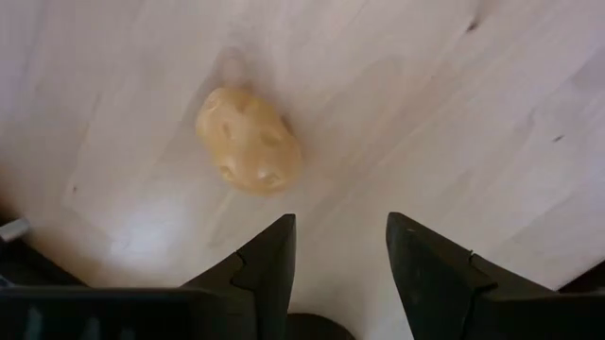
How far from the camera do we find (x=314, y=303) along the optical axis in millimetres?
205

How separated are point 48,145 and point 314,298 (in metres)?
0.19

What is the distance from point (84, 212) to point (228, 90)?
142 millimetres

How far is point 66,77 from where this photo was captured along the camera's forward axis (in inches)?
6.73

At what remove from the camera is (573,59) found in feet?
0.45

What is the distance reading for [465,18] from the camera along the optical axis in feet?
0.45

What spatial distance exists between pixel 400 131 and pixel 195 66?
4.40 inches

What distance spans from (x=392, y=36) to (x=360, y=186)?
0.08 meters

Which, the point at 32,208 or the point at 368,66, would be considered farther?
the point at 32,208

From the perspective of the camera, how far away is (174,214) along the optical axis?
0.636ft

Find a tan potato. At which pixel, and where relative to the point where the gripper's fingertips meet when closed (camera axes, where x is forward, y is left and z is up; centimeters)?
(248, 142), offset (2.9, 3.6, 3.3)

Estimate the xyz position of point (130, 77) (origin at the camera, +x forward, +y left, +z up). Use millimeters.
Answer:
(166, 95, 52)

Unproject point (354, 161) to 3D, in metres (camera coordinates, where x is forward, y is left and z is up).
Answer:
(0.166, -0.026, 0.007)

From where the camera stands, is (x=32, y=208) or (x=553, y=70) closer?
(x=553, y=70)

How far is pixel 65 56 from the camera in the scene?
166 millimetres

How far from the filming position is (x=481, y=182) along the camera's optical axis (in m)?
0.16

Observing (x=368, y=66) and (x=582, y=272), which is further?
(x=582, y=272)

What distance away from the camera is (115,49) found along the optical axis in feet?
0.53
